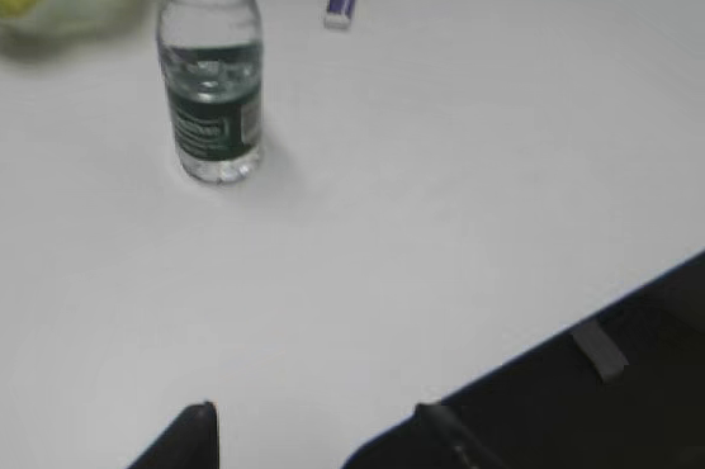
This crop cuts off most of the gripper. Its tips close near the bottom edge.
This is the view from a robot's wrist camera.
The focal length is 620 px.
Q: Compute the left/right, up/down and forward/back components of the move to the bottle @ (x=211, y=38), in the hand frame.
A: 0.048 metres left, 0.077 metres up and 0.230 metres forward to reach the bottle @ (x=211, y=38).
